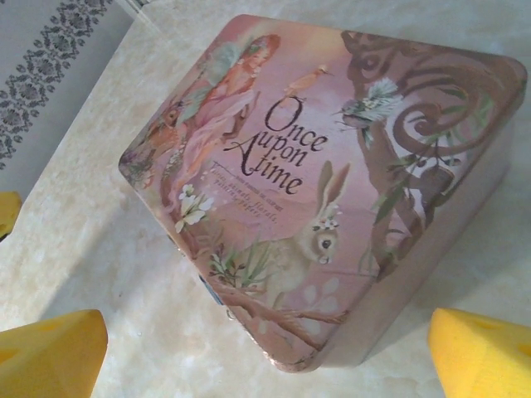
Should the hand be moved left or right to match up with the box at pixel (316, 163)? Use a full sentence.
The lateral correction needed for the box at pixel (316, 163) is to the right.

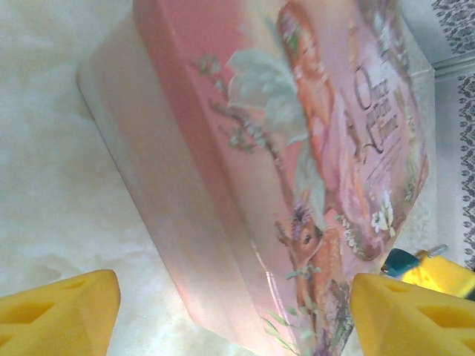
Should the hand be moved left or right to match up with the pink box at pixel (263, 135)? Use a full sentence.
The lateral correction needed for the pink box at pixel (263, 135) is to the right.

